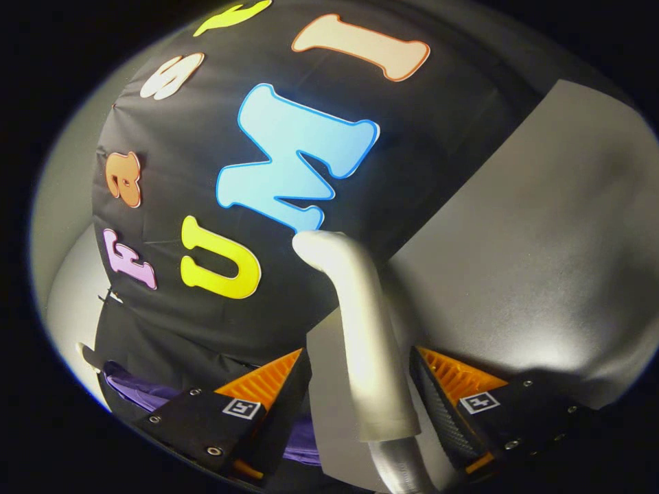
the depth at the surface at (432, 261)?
It's 0.177 meters away.
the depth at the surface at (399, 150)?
It's 0.427 meters away.
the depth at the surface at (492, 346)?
It's 0.100 meters away.
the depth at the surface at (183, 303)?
It's 0.803 meters away.
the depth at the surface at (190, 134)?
It's 0.414 meters away.
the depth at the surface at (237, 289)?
It's 0.742 meters away.
